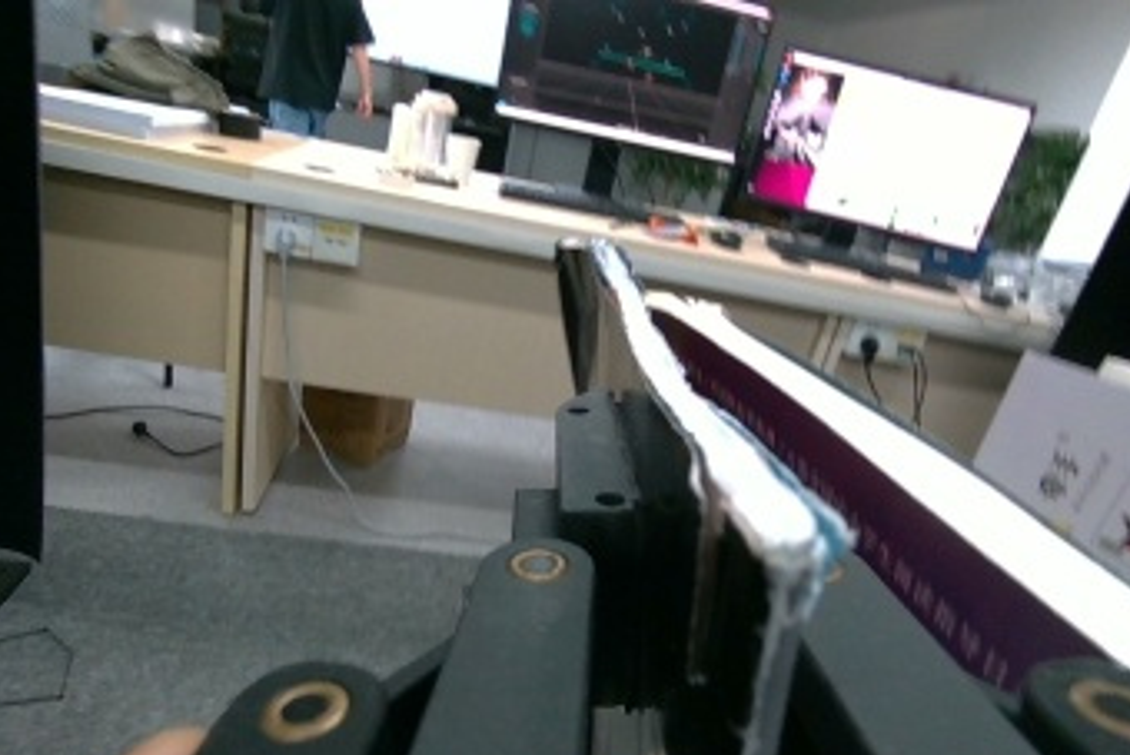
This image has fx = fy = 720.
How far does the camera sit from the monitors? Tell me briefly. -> Depth: 166 centimeters.
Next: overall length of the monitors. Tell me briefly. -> Somewhere around 57 centimeters.
